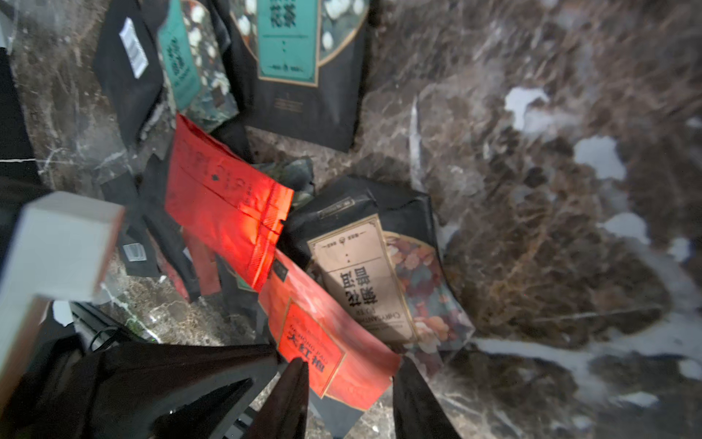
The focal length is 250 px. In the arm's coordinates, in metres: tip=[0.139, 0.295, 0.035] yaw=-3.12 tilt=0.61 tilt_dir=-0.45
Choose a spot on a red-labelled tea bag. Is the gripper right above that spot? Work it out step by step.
Red-labelled tea bag: at (361, 361)
Spot straight below the gripper: (360, 351)
Gap right in the image ≈ 0.000 m
Gap up in the image ≈ -0.004 m
Image right, in the arm's axes = (cos(yaw), sin(yaw)) = (cos(-3.12), sin(-3.12)) = (-1.000, -0.022)
Image up, in the arm's axes = (-sin(yaw), cos(yaw)) = (0.022, -1.000)
Move = gap right · image right + gap up · image up = 0.000 · (-1.000, -0.022) + (-0.004) · (0.022, -1.000) = (0.000, 0.004) m
New position = tip + move = (0.139, 0.295) + (0.000, 0.004) = (0.139, 0.299) m
Distance to move = √(0.000² + 0.004²) = 0.004 m
Lined up (within 0.02 m)? 0.004 < 0.02, so yes
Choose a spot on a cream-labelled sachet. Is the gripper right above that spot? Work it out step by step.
Cream-labelled sachet: at (361, 274)
Spot straight below the gripper: (360, 351)
Gap right in the image ≈ -0.003 m
Gap up in the image ≈ 0.030 m
Image right, in the arm's axes = (cos(yaw), sin(yaw)) = (cos(-3.12), sin(-3.12)) = (-1.000, -0.022)
Image up, in the arm's axes = (-sin(yaw), cos(yaw)) = (0.022, -1.000)
Move = gap right · image right + gap up · image up = -0.003 · (-1.000, -0.022) + 0.030 · (0.022, -1.000) = (0.004, -0.030) m
New position = tip + move = (0.139, 0.295) + (0.004, -0.030) = (0.143, 0.265) m
Distance to move = √(0.004² + (-0.030)²) = 0.030 m
Lined up (within 0.02 m)? 0.030 ≥ 0.02, so no
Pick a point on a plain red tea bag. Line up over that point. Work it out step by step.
Plain red tea bag: at (223, 202)
Spot straight below the gripper: (360, 351)
Gap right in the image ≈ -0.072 m
Gap up in the image ≈ 0.055 m
Image right, in the arm's axes = (cos(yaw), sin(yaw)) = (cos(-3.12), sin(-3.12)) = (-1.000, -0.022)
Image up, in the arm's axes = (-sin(yaw), cos(yaw)) = (0.022, -1.000)
Move = gap right · image right + gap up · image up = -0.072 · (-1.000, -0.022) + 0.055 · (0.022, -1.000) = (0.073, -0.053) m
New position = tip + move = (0.139, 0.295) + (0.073, -0.053) = (0.212, 0.242) m
Distance to move = √(0.073² + (-0.053)²) = 0.090 m
Already lined up (within 0.02 m)? 0.090 ≥ 0.02, so no
